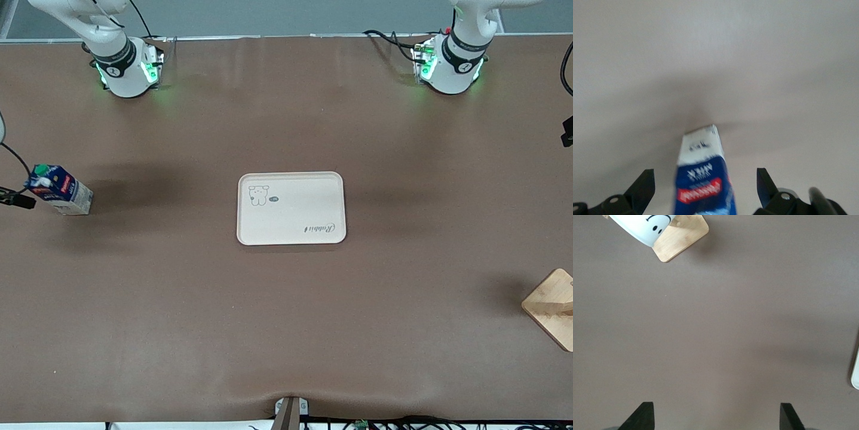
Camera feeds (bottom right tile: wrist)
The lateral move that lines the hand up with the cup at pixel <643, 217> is 115 mm to the left.
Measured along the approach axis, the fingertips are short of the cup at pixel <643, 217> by 157 mm.
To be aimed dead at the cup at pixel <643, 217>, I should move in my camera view up.
